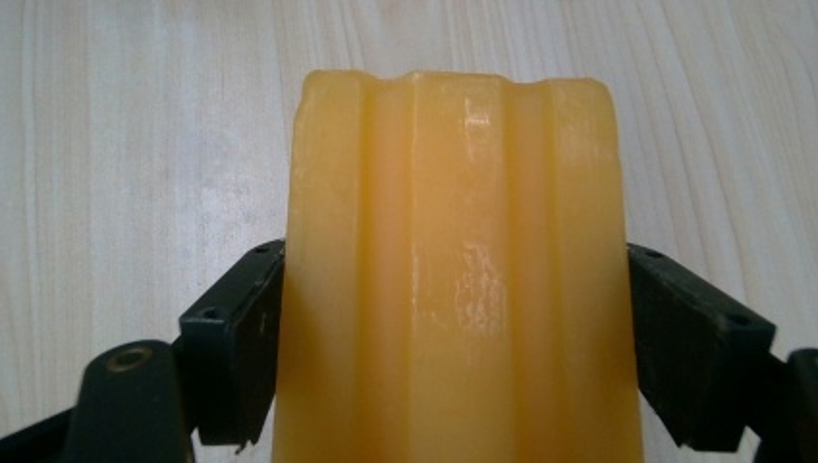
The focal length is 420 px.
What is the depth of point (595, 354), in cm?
7.7
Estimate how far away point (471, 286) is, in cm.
7.8
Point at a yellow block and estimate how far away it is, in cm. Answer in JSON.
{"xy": [456, 352], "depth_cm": 7.6}
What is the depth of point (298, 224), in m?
0.08
